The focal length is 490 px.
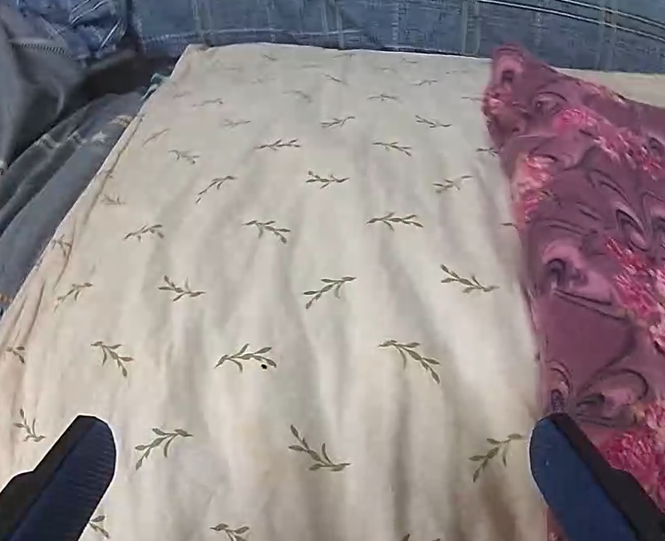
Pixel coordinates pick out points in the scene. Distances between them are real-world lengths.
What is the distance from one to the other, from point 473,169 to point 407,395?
6.11 inches

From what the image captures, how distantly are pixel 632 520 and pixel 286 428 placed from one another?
0.481 feet

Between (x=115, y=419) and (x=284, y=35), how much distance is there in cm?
43.3

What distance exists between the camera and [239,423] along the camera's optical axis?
0.634 feet

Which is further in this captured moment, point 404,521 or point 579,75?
point 579,75

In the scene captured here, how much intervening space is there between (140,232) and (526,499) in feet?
0.789

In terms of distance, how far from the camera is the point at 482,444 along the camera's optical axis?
0.178 meters

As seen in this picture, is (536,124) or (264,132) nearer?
(536,124)

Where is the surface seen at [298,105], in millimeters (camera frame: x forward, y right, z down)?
(358, -25, -125)

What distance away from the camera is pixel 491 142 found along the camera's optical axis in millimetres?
305

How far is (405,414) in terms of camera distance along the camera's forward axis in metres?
0.189

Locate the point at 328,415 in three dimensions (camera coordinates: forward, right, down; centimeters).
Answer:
(19.4, -0.2, 5.9)

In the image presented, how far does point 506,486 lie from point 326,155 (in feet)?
0.719

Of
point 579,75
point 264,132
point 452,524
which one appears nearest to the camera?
point 452,524

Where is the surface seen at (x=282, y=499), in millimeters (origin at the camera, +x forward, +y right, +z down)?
(174, -19, 88)

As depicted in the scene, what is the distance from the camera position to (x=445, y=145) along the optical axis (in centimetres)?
30.7

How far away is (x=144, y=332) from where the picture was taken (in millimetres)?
224

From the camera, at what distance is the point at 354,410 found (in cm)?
19.4

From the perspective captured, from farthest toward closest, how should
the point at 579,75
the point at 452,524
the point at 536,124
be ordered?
the point at 579,75 → the point at 536,124 → the point at 452,524

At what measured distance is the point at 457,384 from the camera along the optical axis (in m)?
0.194

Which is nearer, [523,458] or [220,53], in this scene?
[523,458]

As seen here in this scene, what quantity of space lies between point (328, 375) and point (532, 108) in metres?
0.175

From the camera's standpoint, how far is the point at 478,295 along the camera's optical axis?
8.72 inches
